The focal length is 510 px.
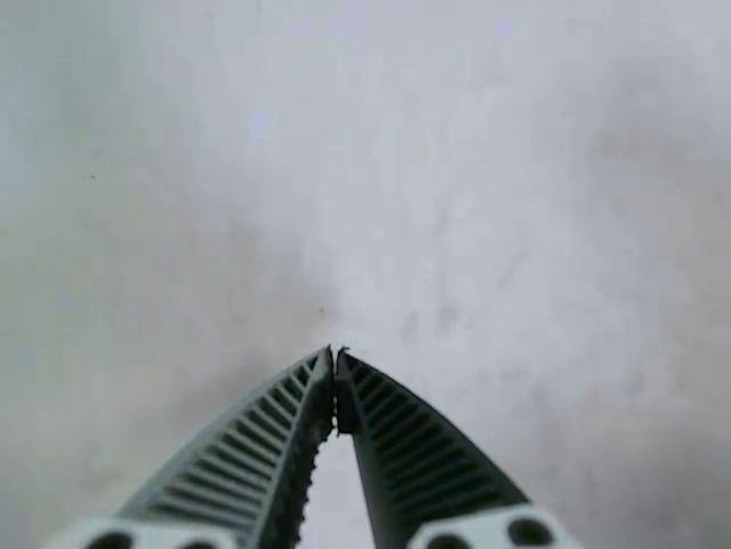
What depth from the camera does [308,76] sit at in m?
0.140

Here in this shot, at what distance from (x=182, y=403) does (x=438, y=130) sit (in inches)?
3.97

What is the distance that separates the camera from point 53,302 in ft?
0.455

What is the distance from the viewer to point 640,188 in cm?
14.2

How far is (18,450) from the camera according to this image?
13.8 centimetres

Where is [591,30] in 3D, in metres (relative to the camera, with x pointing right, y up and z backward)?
(0.062, 0.067, -0.142)

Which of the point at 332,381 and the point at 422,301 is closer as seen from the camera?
the point at 332,381

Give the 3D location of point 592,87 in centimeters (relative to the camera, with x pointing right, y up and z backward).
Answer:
(6.2, 5.1, -14.2)

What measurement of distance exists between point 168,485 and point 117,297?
0.071 meters

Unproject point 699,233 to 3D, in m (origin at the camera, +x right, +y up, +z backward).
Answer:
(0.092, 0.011, -0.142)

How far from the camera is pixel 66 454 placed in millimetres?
138

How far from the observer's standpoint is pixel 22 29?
139mm

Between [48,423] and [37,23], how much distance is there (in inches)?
4.24

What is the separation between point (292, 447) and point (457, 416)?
0.201ft

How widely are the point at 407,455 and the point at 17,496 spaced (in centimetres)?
11.4

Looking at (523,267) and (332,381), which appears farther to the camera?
(523,267)

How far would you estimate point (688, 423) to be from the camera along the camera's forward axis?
142 millimetres

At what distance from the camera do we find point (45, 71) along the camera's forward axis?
13.9 centimetres

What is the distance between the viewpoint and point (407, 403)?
10.4 centimetres

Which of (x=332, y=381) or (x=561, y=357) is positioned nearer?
(x=332, y=381)

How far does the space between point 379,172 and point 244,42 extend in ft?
0.165
